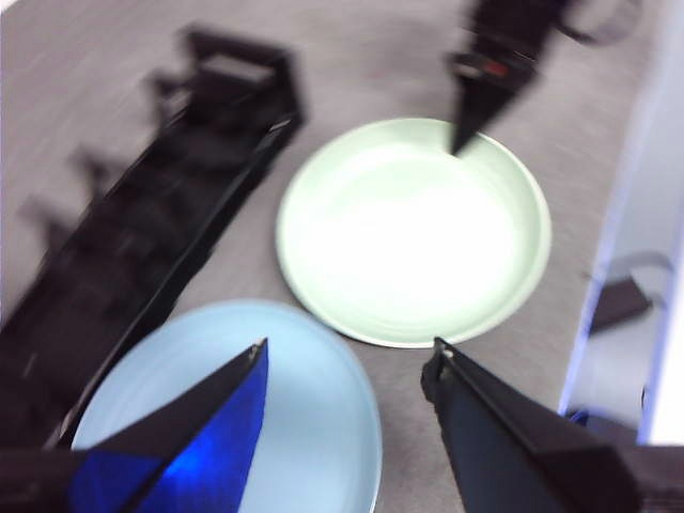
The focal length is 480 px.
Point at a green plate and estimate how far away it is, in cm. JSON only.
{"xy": [409, 243], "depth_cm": 38.8}
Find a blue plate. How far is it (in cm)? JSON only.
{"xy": [316, 462], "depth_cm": 31.0}
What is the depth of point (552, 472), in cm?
6.7
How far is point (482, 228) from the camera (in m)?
0.39
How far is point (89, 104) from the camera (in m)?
0.52
